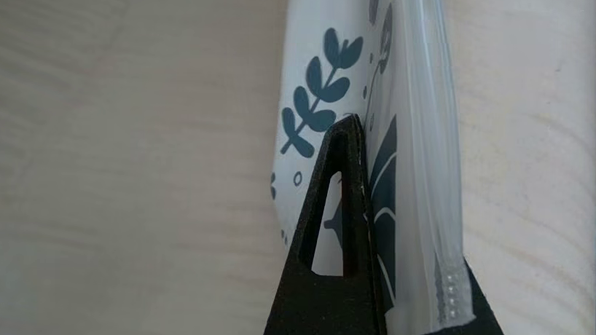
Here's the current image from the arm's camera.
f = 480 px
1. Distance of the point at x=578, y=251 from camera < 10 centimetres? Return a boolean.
False
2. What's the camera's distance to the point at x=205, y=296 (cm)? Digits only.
19.0
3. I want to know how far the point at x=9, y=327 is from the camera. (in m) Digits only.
0.189
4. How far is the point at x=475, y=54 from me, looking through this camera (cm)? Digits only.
24.0
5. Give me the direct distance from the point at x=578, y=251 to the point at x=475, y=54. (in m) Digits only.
0.108
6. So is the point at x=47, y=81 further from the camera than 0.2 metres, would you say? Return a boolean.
True
